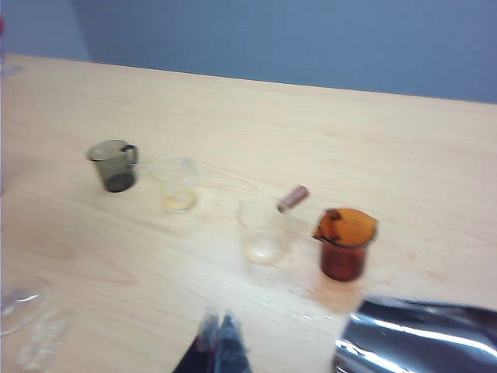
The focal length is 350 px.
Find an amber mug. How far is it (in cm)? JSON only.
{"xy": [345, 231], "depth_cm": 38.0}
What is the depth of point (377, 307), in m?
0.332
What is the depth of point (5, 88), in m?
0.929
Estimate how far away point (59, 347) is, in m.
0.351
